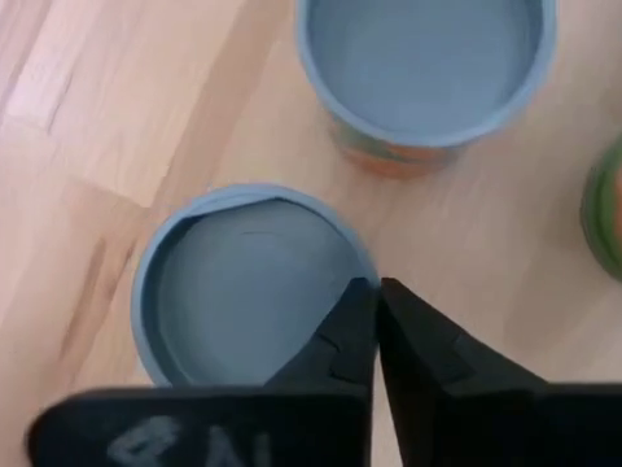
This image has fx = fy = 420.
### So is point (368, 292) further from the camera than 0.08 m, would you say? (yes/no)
yes

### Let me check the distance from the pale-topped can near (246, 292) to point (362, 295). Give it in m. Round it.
0.03

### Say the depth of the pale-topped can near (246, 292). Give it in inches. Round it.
5

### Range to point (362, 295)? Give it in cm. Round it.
10

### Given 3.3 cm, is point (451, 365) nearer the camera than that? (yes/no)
no

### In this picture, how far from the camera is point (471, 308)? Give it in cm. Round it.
16

